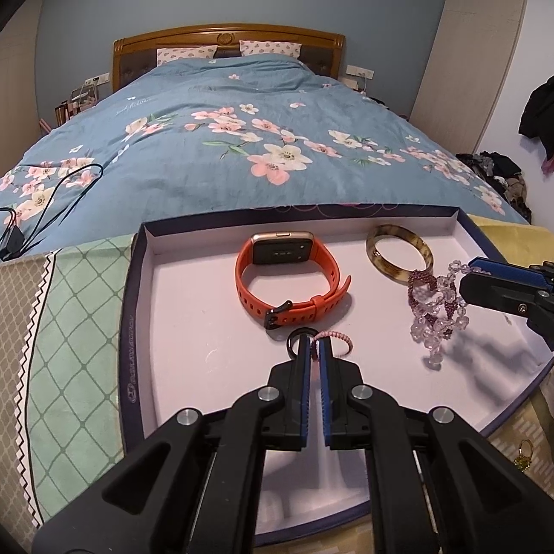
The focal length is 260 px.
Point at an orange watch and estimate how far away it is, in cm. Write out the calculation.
Location: (287, 247)
Edge pixels: (251, 236), (319, 318)
Size in pixels = sqrt((319 - 251)**2 + (318 - 236)**2) = 107 px
Real size ~ 6.7 cm
Depth = focal length * real size / size in pixels = 260 * 6.7 / 107 = 16.3 cm
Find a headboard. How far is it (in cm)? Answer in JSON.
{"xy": [322, 49], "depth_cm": 145.7}
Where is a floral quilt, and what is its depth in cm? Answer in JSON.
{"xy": [251, 131], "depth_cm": 49.0}
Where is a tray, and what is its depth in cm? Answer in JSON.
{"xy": [192, 347], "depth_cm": 13.4}
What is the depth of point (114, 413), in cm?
9.6
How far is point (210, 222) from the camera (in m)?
0.17
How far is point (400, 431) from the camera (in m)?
0.06
